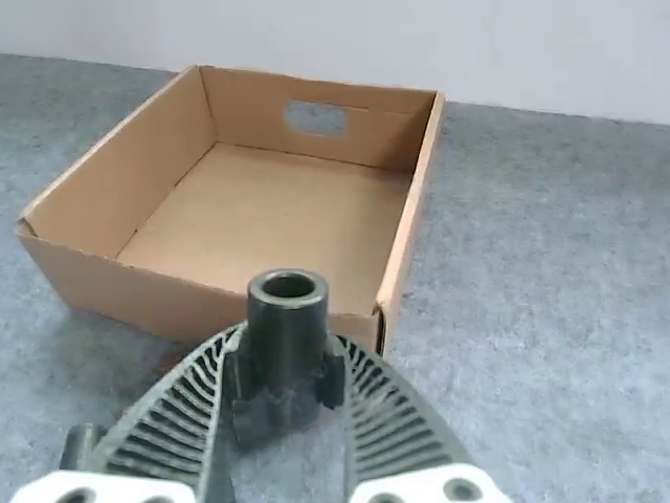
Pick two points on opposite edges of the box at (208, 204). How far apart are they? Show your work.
Real size ~ 18.5 cm
Edge pixels: (49, 187), (412, 226)
Size in pixels = sqrt((412 - 49)**2 + (226 - 187)**2) = 365 px
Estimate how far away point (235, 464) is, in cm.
21.3
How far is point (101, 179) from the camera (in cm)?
27.5
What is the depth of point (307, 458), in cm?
21.4
